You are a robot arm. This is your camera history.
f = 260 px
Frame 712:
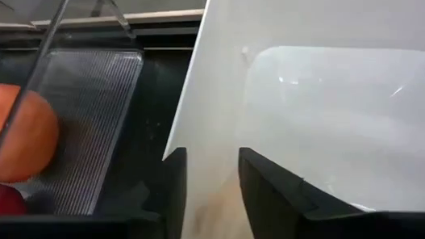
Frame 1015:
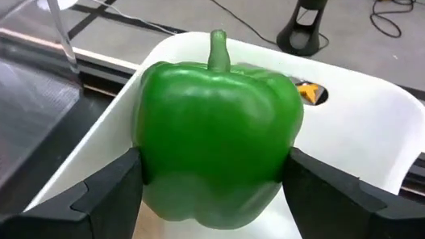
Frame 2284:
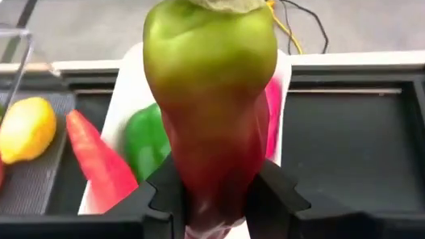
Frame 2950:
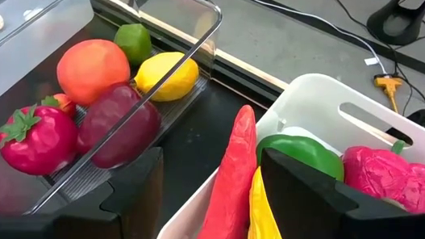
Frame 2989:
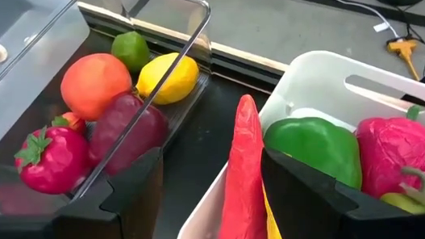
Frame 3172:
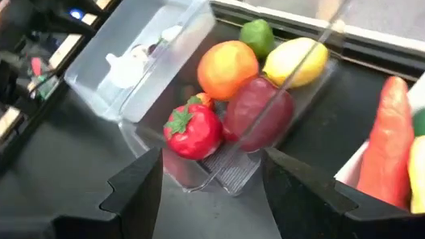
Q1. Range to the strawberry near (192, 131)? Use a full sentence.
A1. From where the picture was taken, the strawberry near (192, 131) is about 29.1 cm away.

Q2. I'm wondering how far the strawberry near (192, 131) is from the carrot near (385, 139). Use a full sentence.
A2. The strawberry near (192, 131) lies at a distance from the carrot near (385, 139) of about 17.7 cm.

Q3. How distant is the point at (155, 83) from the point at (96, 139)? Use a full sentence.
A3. The real-world distance between the point at (96, 139) and the point at (155, 83) is approximately 16.2 cm.

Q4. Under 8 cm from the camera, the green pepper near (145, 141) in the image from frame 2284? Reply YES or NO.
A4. NO

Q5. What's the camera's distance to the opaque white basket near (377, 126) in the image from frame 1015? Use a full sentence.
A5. By my estimate, the opaque white basket near (377, 126) in the image from frame 1015 is 13.9 cm from the camera.

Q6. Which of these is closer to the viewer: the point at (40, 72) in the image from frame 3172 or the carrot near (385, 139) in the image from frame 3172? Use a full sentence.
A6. Of the point at (40, 72) in the image from frame 3172 and the carrot near (385, 139) in the image from frame 3172, the shallower in depth is the carrot near (385, 139) in the image from frame 3172.

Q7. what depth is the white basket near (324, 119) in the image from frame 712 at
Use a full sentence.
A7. By my estimate, the white basket near (324, 119) in the image from frame 712 is 17.2 cm from the camera.

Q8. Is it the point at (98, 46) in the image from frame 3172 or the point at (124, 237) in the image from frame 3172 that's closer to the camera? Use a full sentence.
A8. Of the point at (124, 237) in the image from frame 3172 and the point at (98, 46) in the image from frame 3172, the one nearer the lens is the point at (124, 237) in the image from frame 3172.

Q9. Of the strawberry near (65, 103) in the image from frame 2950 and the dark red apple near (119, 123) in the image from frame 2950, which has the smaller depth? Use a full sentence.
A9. Comparing the strawberry near (65, 103) in the image from frame 2950 with the dark red apple near (119, 123) in the image from frame 2950, the nearer to the camera is the dark red apple.

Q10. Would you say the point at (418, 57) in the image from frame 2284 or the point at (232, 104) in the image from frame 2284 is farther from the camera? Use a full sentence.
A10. Checking the point at (418, 57) in the image from frame 2284 against the point at (232, 104) in the image from frame 2284, the farther from the camera turns out to be the point at (418, 57) in the image from frame 2284.

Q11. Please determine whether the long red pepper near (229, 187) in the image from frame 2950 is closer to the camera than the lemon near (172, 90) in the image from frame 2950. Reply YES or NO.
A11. YES

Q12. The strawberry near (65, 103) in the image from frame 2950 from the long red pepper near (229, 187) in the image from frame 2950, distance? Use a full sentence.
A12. The strawberry near (65, 103) in the image from frame 2950 and the long red pepper near (229, 187) in the image from frame 2950 sit about 21.4 cm from each other.

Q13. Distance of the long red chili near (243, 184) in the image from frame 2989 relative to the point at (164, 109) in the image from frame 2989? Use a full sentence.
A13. The straight-line distance between the point at (164, 109) in the image from frame 2989 and the long red chili near (243, 184) in the image from frame 2989 is 16.0 cm.

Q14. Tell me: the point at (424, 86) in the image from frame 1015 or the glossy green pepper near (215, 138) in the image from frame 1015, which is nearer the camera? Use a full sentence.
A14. Of the point at (424, 86) in the image from frame 1015 and the glossy green pepper near (215, 138) in the image from frame 1015, the one in front from the camera's view is the glossy green pepper near (215, 138) in the image from frame 1015.

